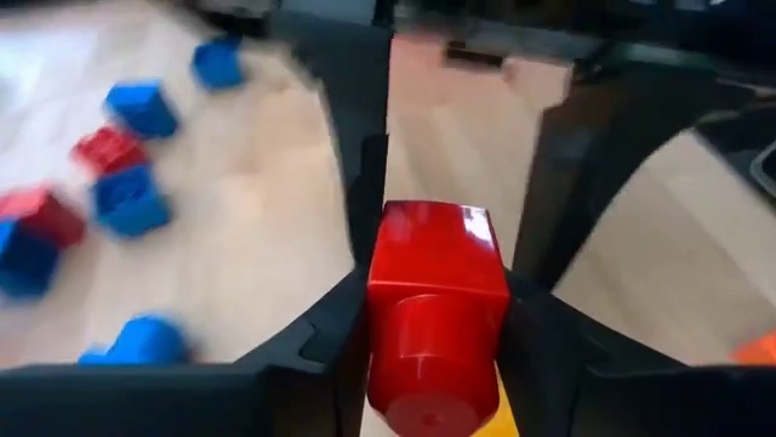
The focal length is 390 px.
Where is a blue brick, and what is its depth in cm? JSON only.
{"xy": [130, 205], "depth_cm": 21.0}
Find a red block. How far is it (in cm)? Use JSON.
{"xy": [30, 205], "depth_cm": 20.2}
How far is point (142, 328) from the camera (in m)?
0.16
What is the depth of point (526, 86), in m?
0.29
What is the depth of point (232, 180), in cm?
24.9
